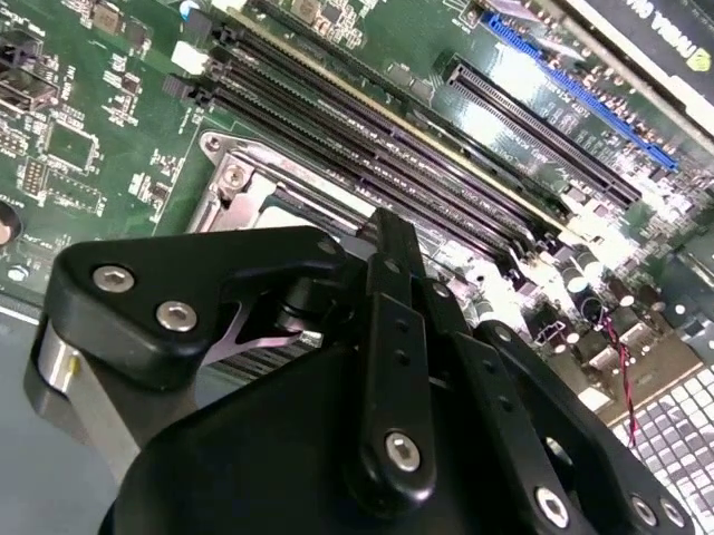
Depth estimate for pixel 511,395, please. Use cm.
Roughly 8.8 centimetres
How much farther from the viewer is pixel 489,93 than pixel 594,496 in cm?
Roughly 6.1 centimetres
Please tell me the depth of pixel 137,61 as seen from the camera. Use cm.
Roughly 14.9 centimetres
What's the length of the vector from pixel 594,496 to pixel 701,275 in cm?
Roughly 14.1 centimetres
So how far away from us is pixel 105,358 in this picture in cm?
Roughly 7.2 centimetres
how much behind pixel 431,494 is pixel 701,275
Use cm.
Roughly 11.7 centimetres
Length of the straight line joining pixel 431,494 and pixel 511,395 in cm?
Roughly 3.4 centimetres
